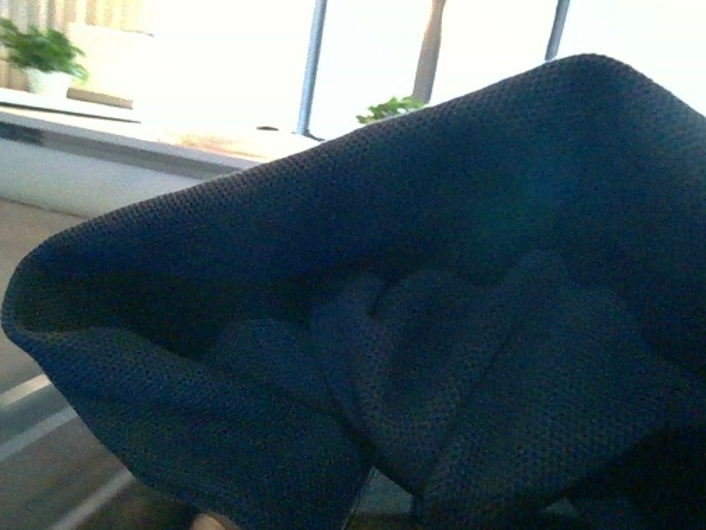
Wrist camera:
1. From this vantage point, how far off is the clothes near (494, 349)? A rough figure will do.
It's roughly 71 millimetres from the lens.
2. How far away does the point at (228, 306) sit from the point where this was shot? A rough figure will do.
92 millimetres or so.
3. Compare the depth of the point at (455, 516) and the point at (166, 438); which is closer to the camera?
The point at (455, 516) is nearer.
4. Is it the point at (674, 164) or the point at (121, 327) that's farther from the camera?
That would be the point at (121, 327).
5. If I drew a straight line from the point at (306, 398) to the clothes near (494, 349), how long would it be? A rough figure will do.
Looks like 32 millimetres.
